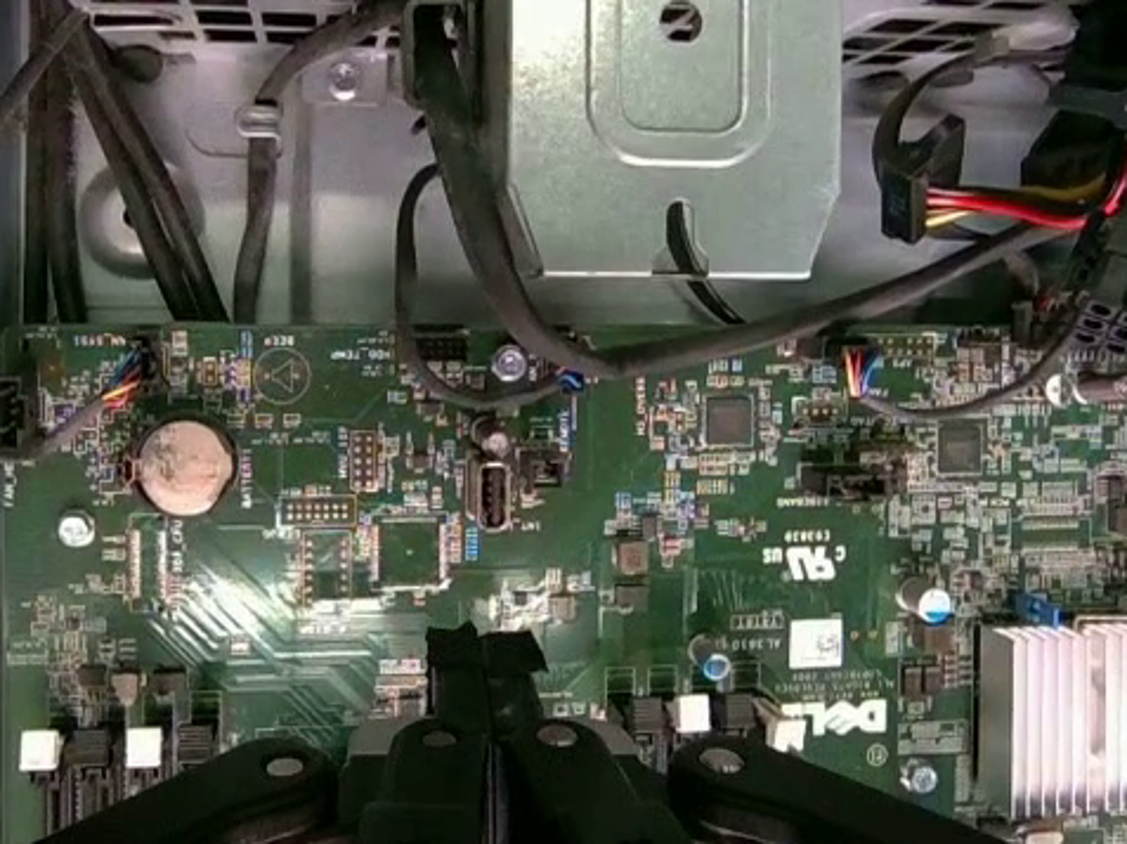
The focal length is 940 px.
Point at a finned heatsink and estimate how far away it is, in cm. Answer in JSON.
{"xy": [1078, 715], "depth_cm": 21.5}
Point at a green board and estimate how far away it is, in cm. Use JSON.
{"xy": [674, 533], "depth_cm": 21.6}
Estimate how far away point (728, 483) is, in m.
0.22
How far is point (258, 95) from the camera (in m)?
0.22
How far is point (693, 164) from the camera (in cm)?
13.0
